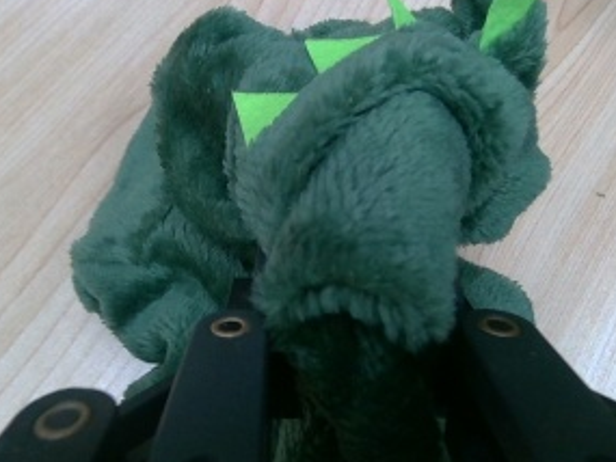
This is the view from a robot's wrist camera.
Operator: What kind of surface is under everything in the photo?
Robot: A light wood-grain surface
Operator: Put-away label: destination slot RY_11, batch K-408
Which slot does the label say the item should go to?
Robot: The item should go to slot RY_11.
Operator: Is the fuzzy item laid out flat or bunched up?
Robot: It is bunched up.
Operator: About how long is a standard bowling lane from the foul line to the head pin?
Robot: It is 60 feet, or about 18.3 metres, long.
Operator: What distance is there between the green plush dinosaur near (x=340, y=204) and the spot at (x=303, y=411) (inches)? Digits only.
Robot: 1.5
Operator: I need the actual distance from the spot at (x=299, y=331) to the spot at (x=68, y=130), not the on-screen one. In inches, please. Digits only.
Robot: 6.3
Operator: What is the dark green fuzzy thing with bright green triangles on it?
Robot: It looks like a soft plush item, possibly a dinosaur toy or costume.
